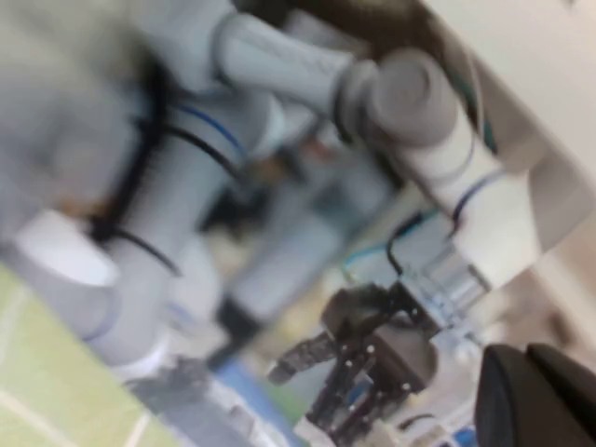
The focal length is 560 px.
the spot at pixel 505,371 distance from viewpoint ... 0.10 metres
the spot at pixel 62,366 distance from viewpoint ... 0.18 metres
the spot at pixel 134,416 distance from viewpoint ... 0.18 metres
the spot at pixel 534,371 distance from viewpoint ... 0.10 metres
